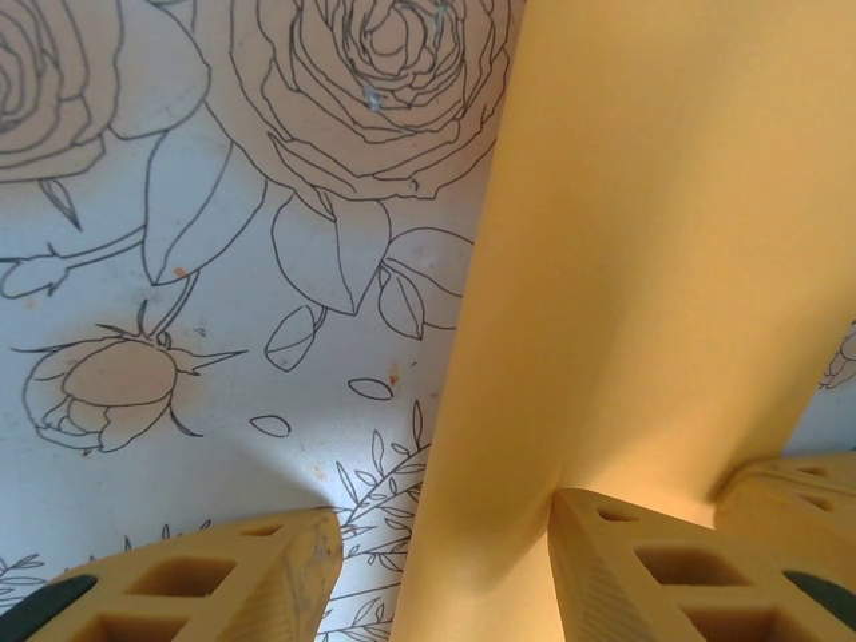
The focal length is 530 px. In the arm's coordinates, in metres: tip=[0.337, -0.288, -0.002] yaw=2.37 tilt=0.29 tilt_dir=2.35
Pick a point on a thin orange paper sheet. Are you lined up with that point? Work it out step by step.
Thin orange paper sheet: pixel (658, 308)
Where the gripper would land: (433, 517)
Offset right in the picture ≈ 0.039 m
Offset up in the picture ≈ 0.036 m
Picture right, in the arm's axes = (cos(yaw), sin(yaw)) = (cos(2.37), sin(2.37)) = (-0.717, 0.697)
Picture up, in the arm's axes = (-sin(yaw), cos(yaw)) = (-0.697, -0.717)
Move = offset right * picture right + offset up * picture up = 0.039 * (-0.717, 0.697) + 0.036 * (-0.697, -0.717) = (-0.053, 0.001) m
Goal = tip + move = (0.337, -0.288) + (-0.053, 0.001) = (0.284, -0.287) m
Distance to move = sqrt((-0.053)^2 + 0.001^2) = 0.053 m
Lined up (within 0.02 m)? 0.053 >= 0.02, so no
